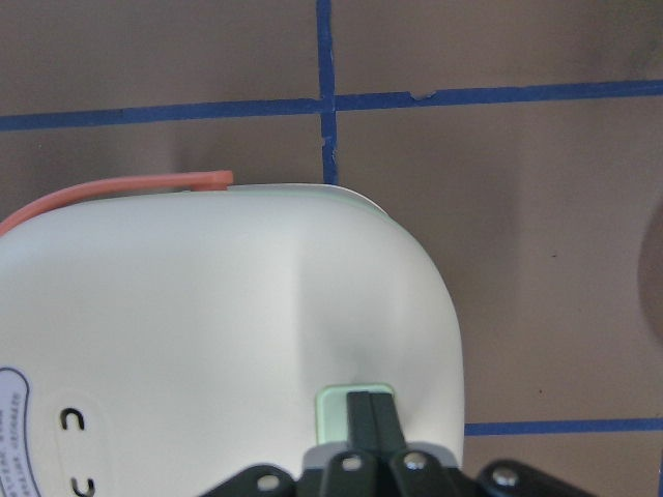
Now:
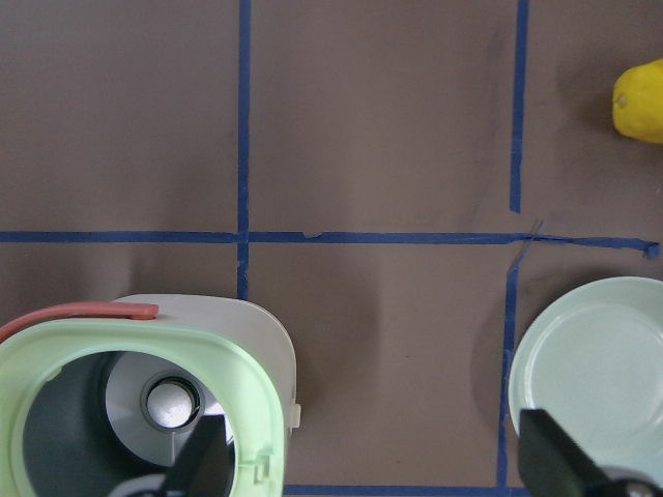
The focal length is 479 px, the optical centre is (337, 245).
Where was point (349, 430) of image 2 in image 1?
[476, 355]
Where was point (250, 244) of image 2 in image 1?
[337, 114]
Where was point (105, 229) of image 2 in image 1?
[139, 103]
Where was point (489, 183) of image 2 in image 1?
out of view
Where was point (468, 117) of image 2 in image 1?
out of view
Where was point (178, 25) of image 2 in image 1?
out of view
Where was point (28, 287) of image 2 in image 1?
[46, 189]
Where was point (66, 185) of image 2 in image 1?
[82, 45]
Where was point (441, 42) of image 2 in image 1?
out of view
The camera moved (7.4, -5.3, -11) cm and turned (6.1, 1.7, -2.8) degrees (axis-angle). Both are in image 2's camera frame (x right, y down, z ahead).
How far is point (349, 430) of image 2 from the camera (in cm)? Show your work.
Same point in image 1: (476, 355)
Lens distortion: small
Corrected for the turn = (476, 355) rotated by (-6.1, -1.7, 2.8) degrees = (458, 416)
Shift in x = 458 - 349 = 109 px
Pixels from centre = 458 - 337 = 121 px
Depth = (focal length · move right - pixels from centre · move ahead) / shift = (479 · 7.4 - 121 · (-11)) / 109 = (3544.6 - (-1331)) / 109 = 4875.6 / 109 = 44.7 cm
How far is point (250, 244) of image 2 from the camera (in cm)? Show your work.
Same point in image 1: (337, 114)
Lens distortion: small
Corrected for the turn = (337, 114) rotated by (-6.1, -1.7, 2.8) degrees = (328, 167)
Shift in x = 328 - 250 = 78 px
Pixels from centre = 328 - 337 = -9 px
Depth = (focal length · move right - pixels from centre · move ahead) / shift = (479 · 7.4 - (-9) · (-11)) / 78 = (3544.6 - 99) / 78 = 3445.6 / 78 = 44.2 cm
